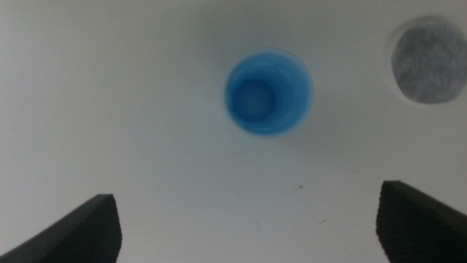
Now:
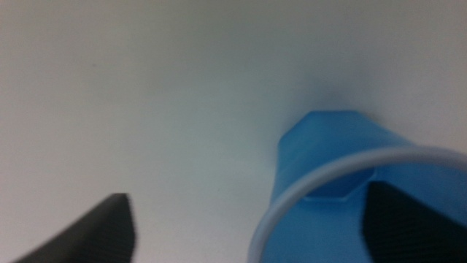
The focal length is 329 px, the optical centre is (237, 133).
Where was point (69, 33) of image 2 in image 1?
[134, 44]
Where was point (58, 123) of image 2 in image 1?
[121, 86]
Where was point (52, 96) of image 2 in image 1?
[120, 73]
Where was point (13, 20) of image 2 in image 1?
[107, 38]
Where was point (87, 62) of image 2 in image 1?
[141, 57]
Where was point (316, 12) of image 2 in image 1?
[242, 36]
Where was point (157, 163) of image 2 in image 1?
[170, 106]
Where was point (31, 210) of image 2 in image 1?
[95, 139]
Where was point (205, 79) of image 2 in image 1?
[195, 64]
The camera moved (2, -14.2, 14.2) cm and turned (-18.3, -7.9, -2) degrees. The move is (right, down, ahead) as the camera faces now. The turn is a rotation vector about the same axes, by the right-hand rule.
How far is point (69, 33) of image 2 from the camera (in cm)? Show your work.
Same point in image 1: (134, 44)
Lens distortion: small
Corrected for the turn = (134, 44) rotated by (18.3, 7.9, 2) degrees = (176, -82)
Shift in y = -82 - 33 = -115 px
Pixels from centre = -82 - 133 = -215 px
Depth = (focal length · move down - pixels from centre · move ahead) / shift = (329 · (-14.2) - (-215) · 14.2) / (-115) = (-4671.8 - (-3053)) / (-115) = -1618.8 / (-115) = 14.1 cm
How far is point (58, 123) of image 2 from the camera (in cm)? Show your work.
Same point in image 1: (121, 86)
Lens distortion: small
Corrected for the turn = (121, 86) rotated by (18.3, 7.9, 2) degrees = (165, -30)
Shift in y = -30 - 123 = -153 px
Pixels from centre = -30 - 133 = -163 px
Depth = (focal length · move down - pixels from centre · move ahead) / shift = (329 · (-14.2) - (-163) · 14.2) / (-153) = (-4671.8 - (-2314.6)) / (-153) = -2357.2 / (-153) = 15.4 cm
